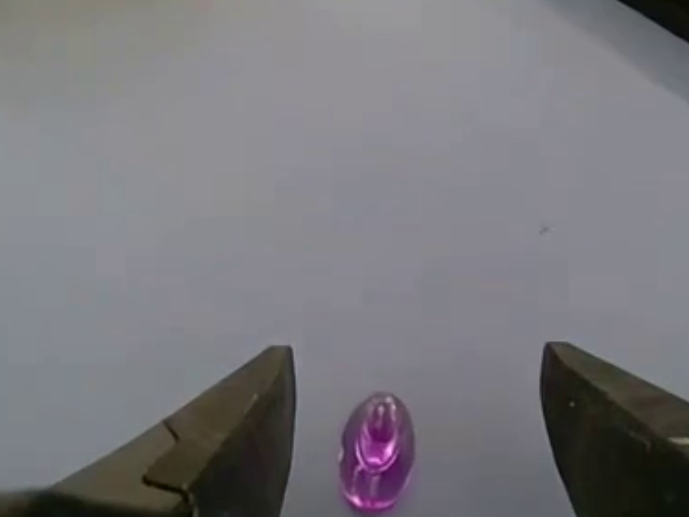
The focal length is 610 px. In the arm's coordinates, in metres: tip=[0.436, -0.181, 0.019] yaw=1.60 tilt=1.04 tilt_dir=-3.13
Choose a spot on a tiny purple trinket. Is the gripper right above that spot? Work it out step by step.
Tiny purple trinket: at (375, 449)
Spot straight below the gripper: (406, 432)
Gap right in the image ≈ -0.007 m
Gap up in the image ≈ -0.005 m
Image right, in the arm's axes = (cos(yaw), sin(yaw)) = (cos(1.60), sin(1.60)) = (-0.029, 1.000)
Image up, in the arm's axes = (-sin(yaw), cos(yaw)) = (-1.000, -0.029)
Move = gap right × image right + gap up × image up = -0.007 × (-0.029, 1.000) + (-0.005) × (-1.000, -0.029) = (0.005, -0.007) m
New position = tip + move = (0.436, -0.181) + (0.005, -0.007) = (0.441, -0.188) m
Distance to move = √(0.005² + (-0.007)²) = 0.009 m
Lined up (within 0.02 m)? 0.009 < 0.02, so yes
